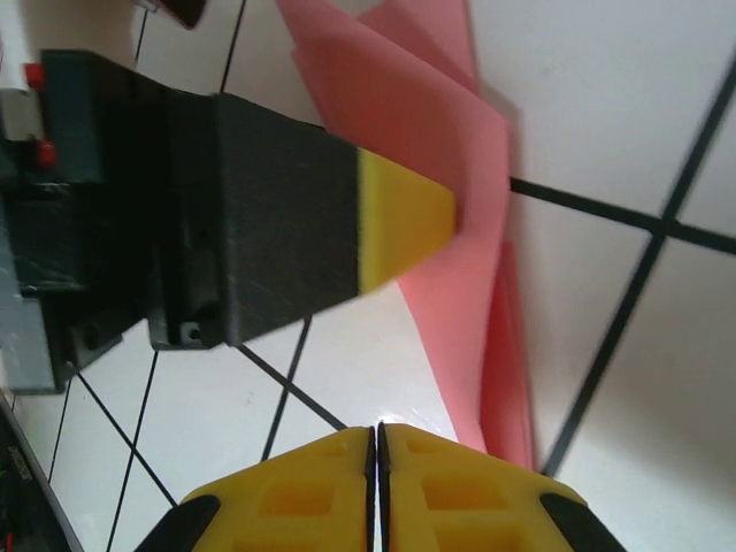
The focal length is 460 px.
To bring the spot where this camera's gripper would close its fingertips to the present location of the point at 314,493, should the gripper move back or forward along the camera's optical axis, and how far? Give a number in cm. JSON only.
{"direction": "back", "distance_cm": 2.3}

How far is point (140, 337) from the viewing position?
0.862 feet

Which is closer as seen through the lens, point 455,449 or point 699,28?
point 455,449

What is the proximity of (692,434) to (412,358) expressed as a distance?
77 mm

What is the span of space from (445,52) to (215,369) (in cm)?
16.8

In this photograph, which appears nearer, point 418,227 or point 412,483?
point 412,483

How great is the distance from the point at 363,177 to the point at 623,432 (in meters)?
0.090

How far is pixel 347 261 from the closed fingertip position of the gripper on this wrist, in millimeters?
43

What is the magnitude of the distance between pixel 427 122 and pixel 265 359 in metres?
0.117

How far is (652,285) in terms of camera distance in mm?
110

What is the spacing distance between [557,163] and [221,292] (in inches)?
3.73

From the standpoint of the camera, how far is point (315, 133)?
102 millimetres

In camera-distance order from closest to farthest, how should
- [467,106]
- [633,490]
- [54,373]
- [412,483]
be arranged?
[412,483]
[54,373]
[633,490]
[467,106]

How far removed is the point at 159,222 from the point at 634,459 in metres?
0.129

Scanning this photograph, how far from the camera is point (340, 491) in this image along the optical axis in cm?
6.5

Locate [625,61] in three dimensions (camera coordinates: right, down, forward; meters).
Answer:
(0.066, -0.056, 0.115)

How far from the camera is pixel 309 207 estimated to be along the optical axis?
0.105 metres

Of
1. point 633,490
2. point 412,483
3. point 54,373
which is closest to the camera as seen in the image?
point 412,483

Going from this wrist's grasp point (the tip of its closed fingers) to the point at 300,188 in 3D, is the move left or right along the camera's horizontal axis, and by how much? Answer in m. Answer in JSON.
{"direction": "left", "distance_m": 0.017}

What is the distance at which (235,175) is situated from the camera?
98 millimetres

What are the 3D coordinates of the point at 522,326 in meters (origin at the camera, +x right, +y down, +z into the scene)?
(0.044, 0.013, 0.129)

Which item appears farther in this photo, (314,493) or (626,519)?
(626,519)

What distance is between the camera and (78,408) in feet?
1.030

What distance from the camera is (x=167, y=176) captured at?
10.8 centimetres

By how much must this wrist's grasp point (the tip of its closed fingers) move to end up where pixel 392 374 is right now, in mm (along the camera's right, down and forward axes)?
(7, -2, 62)

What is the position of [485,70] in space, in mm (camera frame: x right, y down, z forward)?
(36, -64, 138)

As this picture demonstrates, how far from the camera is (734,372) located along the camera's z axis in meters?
0.100
